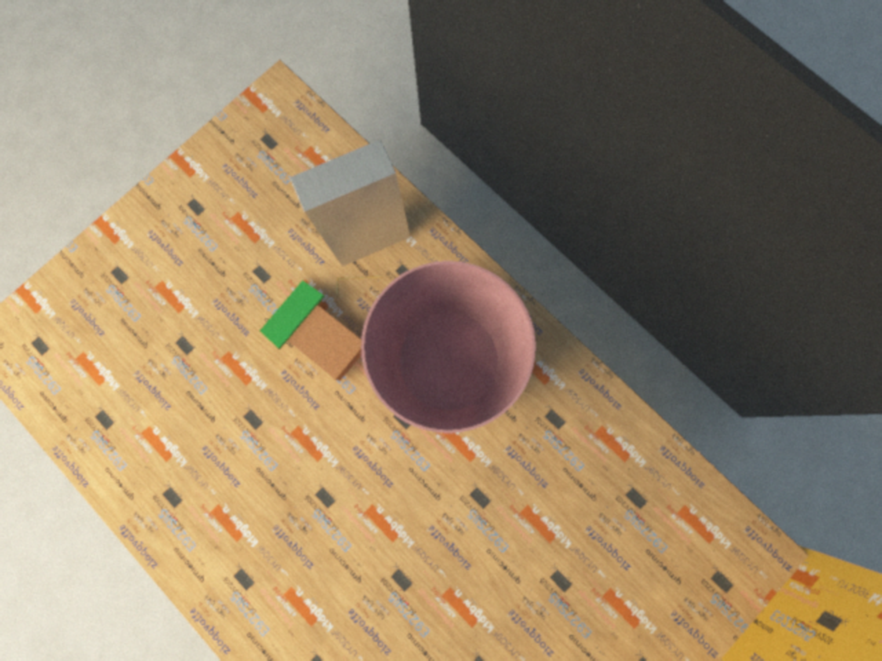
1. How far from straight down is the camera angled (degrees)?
roughly 10 deg
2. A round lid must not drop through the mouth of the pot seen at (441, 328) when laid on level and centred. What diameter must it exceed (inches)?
roughly 8.9 inches
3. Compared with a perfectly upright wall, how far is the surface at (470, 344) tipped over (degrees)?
roughly 90 deg
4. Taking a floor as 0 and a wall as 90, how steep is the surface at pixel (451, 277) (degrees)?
roughly 85 deg
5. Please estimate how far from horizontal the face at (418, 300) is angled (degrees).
roughly 77 deg
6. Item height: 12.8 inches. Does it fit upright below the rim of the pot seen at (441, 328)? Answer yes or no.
no
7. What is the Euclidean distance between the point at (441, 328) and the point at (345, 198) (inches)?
roughly 11.6 inches
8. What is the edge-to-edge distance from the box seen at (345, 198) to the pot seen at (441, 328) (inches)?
roughly 4.3 inches
